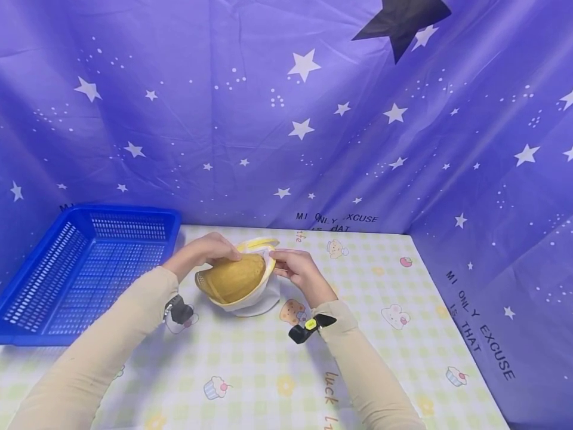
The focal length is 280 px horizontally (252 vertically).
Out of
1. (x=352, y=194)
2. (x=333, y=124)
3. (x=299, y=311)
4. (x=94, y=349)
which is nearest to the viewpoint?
(x=94, y=349)

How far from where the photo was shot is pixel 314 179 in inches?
28.09

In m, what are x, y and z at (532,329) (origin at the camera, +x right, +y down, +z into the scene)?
(0.441, 0.229, 0.507)

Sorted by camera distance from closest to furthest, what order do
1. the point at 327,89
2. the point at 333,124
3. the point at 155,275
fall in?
the point at 155,275, the point at 327,89, the point at 333,124

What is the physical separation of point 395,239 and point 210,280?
0.610 metres

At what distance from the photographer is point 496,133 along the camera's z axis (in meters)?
0.632

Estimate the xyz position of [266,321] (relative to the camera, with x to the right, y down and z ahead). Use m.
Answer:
(-0.045, 0.268, 0.637)

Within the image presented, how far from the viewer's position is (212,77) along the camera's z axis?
1.549 feet

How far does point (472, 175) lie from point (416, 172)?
125 millimetres

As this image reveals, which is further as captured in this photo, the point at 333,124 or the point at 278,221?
the point at 278,221

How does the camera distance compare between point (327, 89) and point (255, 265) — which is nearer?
point (327, 89)

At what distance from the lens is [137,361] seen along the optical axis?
0.538 metres

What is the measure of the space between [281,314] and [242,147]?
0.426 meters

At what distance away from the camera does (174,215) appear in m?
0.688

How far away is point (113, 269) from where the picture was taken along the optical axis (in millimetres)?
666

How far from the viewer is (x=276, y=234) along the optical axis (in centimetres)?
83.0

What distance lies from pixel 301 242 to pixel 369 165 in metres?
0.307

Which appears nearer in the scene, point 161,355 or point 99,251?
point 161,355

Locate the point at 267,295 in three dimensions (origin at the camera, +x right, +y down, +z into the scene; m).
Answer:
(-0.044, 0.206, 0.642)

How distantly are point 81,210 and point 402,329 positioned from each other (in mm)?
825

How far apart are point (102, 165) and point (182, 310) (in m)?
0.415

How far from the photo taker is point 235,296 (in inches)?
22.13

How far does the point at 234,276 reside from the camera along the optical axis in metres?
0.556
